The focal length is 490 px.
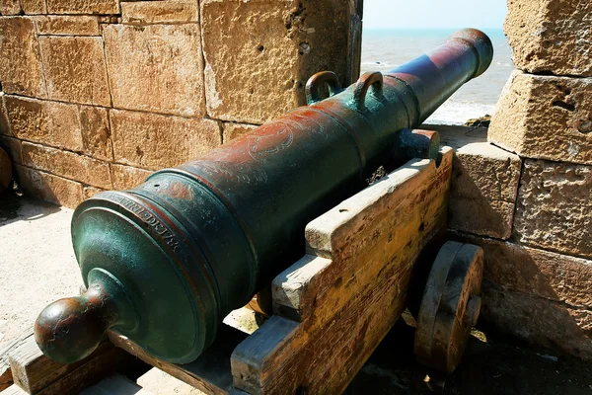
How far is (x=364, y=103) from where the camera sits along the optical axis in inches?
103

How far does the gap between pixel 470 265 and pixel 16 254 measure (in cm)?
434

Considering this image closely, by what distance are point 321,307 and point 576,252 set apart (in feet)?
6.55

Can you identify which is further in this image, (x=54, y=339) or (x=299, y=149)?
(x=299, y=149)

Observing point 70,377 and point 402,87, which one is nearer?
point 70,377

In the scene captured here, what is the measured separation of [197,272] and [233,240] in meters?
0.20

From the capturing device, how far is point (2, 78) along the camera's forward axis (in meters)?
6.28

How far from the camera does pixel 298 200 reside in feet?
6.74

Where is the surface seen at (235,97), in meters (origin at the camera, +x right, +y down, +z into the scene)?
(-0.51, -0.84, 4.10)

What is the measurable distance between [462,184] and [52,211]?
495cm

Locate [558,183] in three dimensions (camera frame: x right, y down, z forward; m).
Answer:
(1.60, -0.09, 2.96)

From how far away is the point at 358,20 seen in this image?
3.70 m

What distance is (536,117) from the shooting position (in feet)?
9.49

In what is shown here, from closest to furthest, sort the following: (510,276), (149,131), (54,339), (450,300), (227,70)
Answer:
(54,339) → (450,300) → (510,276) → (227,70) → (149,131)

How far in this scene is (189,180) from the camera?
1.86 meters

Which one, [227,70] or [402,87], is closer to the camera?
[402,87]

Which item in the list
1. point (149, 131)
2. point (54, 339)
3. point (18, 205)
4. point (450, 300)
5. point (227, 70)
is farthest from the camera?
point (18, 205)

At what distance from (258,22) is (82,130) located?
291cm

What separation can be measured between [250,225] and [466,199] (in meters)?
1.96

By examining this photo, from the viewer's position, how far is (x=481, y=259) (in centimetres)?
307

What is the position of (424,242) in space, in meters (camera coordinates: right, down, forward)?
(0.80, 0.28, 3.03)

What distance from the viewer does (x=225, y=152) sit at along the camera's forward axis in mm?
2061

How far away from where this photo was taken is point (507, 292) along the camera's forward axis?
3.36 metres
